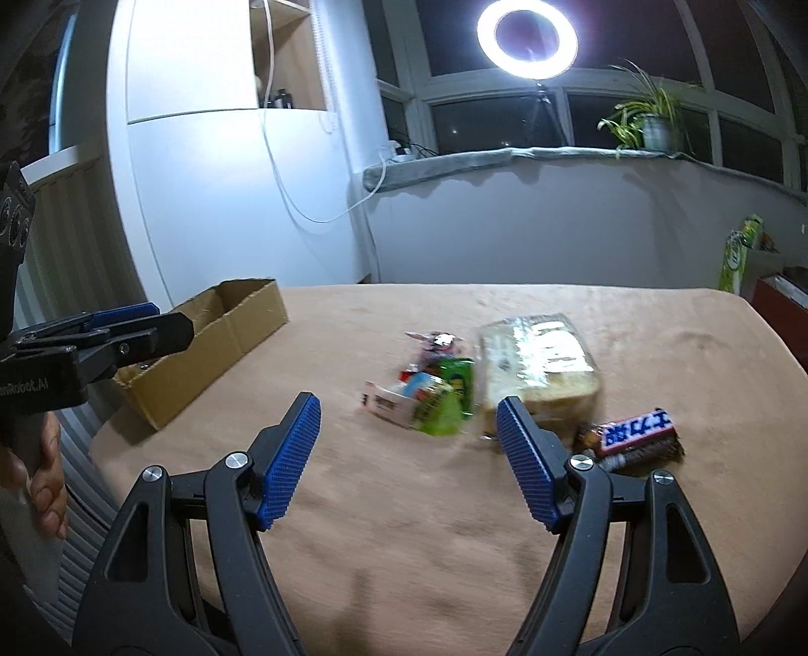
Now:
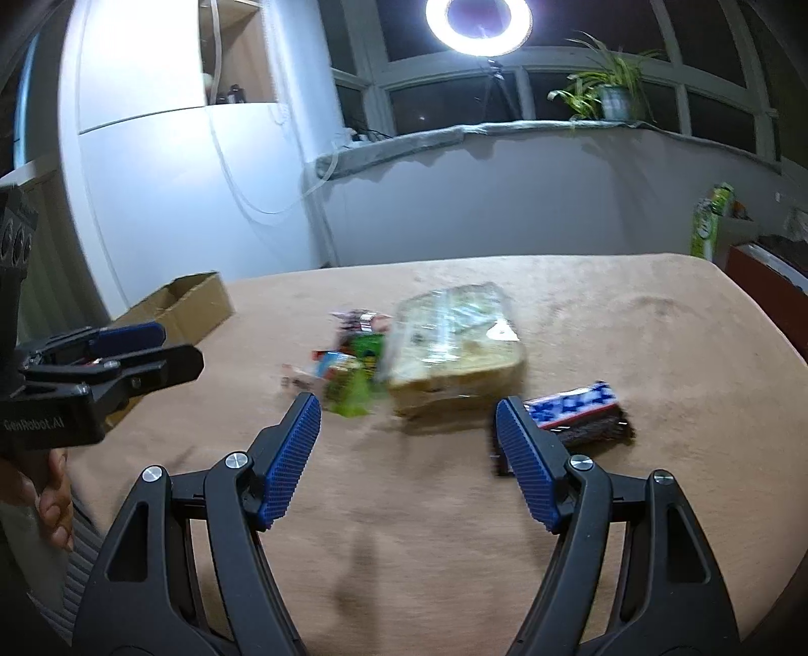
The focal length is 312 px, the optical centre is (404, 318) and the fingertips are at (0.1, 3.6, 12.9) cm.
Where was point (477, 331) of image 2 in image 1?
[560, 361]
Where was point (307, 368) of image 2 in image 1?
[391, 387]
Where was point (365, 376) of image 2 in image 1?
[456, 398]
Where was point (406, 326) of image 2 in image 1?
[493, 353]
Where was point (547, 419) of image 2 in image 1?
[620, 440]
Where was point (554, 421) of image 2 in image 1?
[626, 441]
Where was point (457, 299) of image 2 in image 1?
[535, 329]
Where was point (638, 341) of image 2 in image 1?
[683, 372]
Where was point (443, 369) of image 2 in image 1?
[536, 395]
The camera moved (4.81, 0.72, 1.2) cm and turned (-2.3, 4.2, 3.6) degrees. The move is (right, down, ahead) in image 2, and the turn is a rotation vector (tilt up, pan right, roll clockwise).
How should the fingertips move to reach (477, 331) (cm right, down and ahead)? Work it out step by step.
In image 1: (560, 361)
Lens distortion: too large to triangulate
Depth ≈ 19.0 cm
Right of the camera = (x - centre x) · depth / focal length = (477 - 404) · 19.0 / 312 = 4.4 cm
Down from the camera = (y - centre y) · depth / focal length = (331 - 318) · 19.0 / 312 = 0.8 cm
From the fingertips = (right, down, depth) - fingertips = (4.4, 0.8, 19.0) - (0.1, 3.6, 12.9) = (4.3, -2.8, 6.1) cm
Is that point where the fingertips would close? no
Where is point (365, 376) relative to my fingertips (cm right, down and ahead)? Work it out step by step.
In image 1: (456, 398)
Lens distortion: small
With the camera's turn undone = (456, 398) rotated by (2.3, -4.2, -3.6) degrees = (437, 381)
Shift in x = 437 - 365 = 72 px
Pixels from centre = 437 - 404 = 33 px
Depth = (focal length · move right - pixels from centre · move ahead) / shift = (312 · 4.81 - 33 · 1.2) / 72 = (1500.72 - 39.6) / 72 = 1461.12 / 72 = 20.3 cm
Right of the camera = (x - centre x) · depth / focal length = (365 - 404) · 20.3 / 312 = -2.5 cm
Down from the camera = (y - centre y) · depth / focal length = (376 - 318) · 20.3 / 312 = 3.8 cm
From the fingertips = (right, down, depth) - fingertips = (-2.5, 3.8, 20.3) - (0.1, 3.6, 12.9) = (-2.6, 0.2, 7.4) cm
Is that point where the fingertips would close? no
